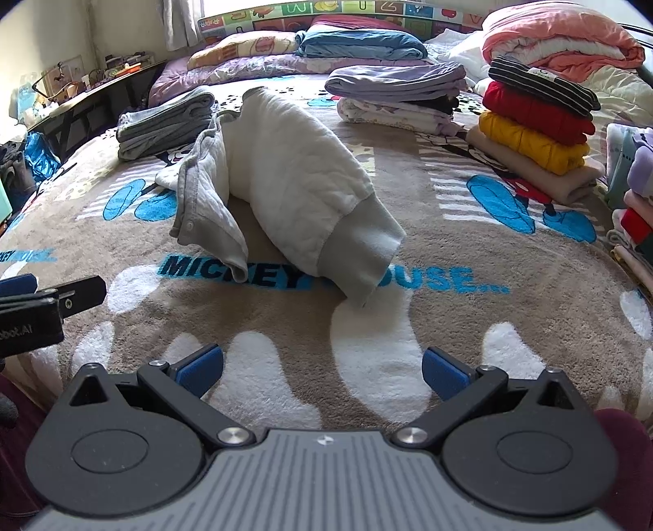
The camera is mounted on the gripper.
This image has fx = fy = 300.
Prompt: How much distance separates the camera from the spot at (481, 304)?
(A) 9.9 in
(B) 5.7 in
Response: (A)

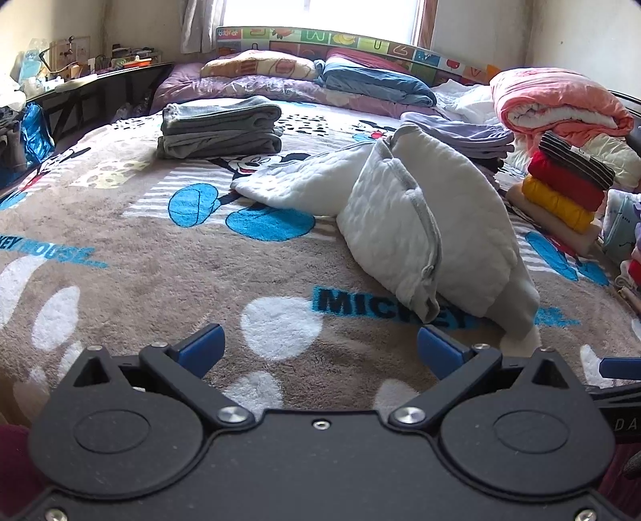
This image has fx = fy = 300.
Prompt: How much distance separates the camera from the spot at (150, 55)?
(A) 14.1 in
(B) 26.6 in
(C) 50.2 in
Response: (C)

